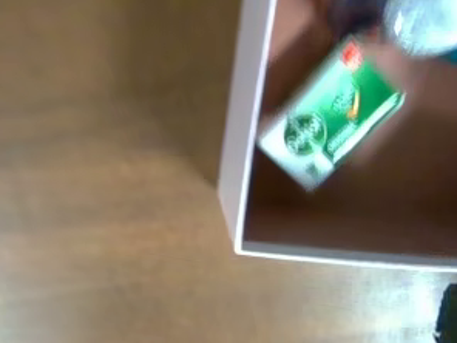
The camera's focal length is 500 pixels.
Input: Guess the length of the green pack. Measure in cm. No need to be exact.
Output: Around 9cm
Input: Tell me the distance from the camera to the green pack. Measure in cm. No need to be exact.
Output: Around 32cm
